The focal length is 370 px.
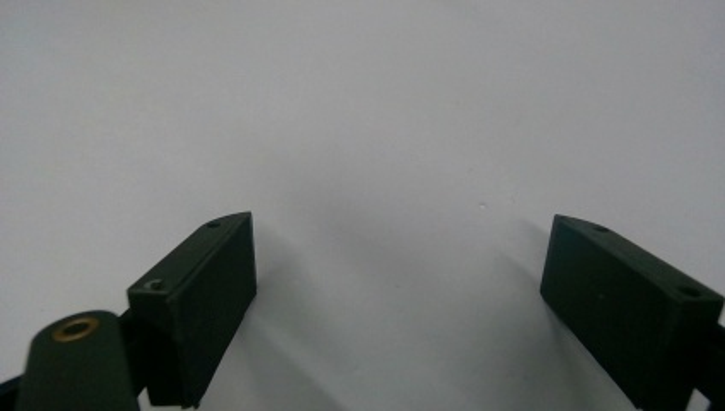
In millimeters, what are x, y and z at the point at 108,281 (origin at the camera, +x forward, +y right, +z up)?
(102, -70, -21)

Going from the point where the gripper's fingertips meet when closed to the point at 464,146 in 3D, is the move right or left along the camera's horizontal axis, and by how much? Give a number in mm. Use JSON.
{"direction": "right", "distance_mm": 26}

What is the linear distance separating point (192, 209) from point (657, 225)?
0.143 meters

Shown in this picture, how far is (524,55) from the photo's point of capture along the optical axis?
148mm

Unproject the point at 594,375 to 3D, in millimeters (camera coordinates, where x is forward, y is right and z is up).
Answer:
(94, 59, -43)

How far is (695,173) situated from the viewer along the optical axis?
0.403 feet

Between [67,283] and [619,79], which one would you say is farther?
[619,79]

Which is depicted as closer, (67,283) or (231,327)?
(231,327)

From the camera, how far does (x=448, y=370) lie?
9.4 centimetres

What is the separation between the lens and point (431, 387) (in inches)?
3.61

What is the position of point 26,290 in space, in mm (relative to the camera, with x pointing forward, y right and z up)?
(101, -91, -23)

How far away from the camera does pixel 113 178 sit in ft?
0.386

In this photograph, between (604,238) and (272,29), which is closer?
(604,238)

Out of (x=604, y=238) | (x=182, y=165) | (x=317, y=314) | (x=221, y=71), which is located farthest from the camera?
(x=221, y=71)

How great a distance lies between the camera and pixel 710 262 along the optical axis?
10.8 centimetres

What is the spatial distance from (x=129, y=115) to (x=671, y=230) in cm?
18.2

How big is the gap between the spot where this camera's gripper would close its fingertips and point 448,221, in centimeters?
1.8

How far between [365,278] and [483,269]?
0.111 ft

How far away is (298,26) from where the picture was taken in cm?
15.4

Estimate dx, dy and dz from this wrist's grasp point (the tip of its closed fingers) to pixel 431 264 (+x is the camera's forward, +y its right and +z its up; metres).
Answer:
(-0.006, 0.011, -0.010)

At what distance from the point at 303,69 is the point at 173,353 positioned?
0.113 metres

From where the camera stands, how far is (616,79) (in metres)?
0.143

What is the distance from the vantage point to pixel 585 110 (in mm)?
135

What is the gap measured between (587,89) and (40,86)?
8.02 inches

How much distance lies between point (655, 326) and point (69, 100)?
17.9 cm

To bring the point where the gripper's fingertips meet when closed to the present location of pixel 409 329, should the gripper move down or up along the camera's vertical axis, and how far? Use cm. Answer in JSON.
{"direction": "down", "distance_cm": 2.6}

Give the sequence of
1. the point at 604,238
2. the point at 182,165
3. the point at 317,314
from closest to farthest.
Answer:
the point at 604,238, the point at 317,314, the point at 182,165
